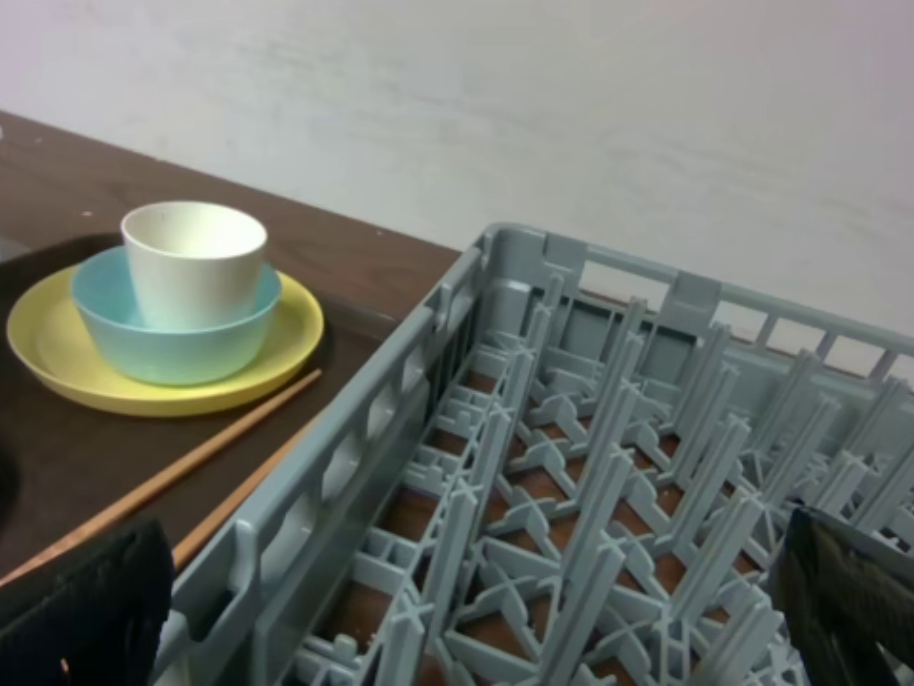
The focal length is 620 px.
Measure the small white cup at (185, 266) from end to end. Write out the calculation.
Actual size: about 6.8 cm
Edge pixels: (130, 266), (261, 266)
Size in the image = 261 - 130 = 131 px
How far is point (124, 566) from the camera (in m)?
0.08
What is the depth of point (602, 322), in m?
0.45
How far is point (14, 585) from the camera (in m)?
0.07
